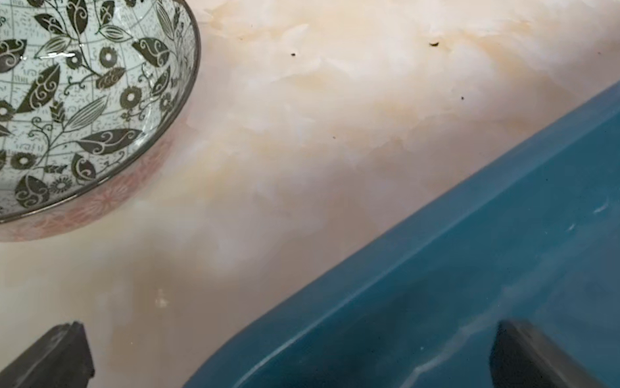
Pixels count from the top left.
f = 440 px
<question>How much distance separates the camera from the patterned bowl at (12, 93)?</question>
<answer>17.6 cm, roughly.</answer>
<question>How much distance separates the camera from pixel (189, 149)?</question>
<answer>19.5 cm, roughly.</answer>
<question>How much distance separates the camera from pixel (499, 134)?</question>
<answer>21.2 cm, roughly.</answer>
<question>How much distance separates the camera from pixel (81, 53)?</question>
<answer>18.6 cm, roughly.</answer>
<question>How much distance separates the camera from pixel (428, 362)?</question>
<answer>15.3 cm, roughly.</answer>
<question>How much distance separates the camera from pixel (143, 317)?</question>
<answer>15.9 cm, roughly.</answer>
